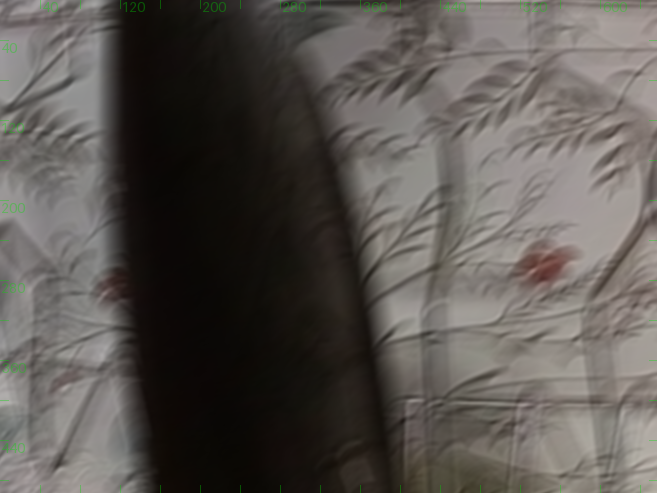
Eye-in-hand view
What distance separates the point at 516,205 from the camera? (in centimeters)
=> 21.1cm
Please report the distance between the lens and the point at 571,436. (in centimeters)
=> 23.4cm
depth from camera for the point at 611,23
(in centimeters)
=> 18.7cm
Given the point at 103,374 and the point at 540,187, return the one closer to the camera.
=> the point at 540,187
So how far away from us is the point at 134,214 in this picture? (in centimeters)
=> 6.2cm
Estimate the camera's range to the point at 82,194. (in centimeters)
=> 23.7cm
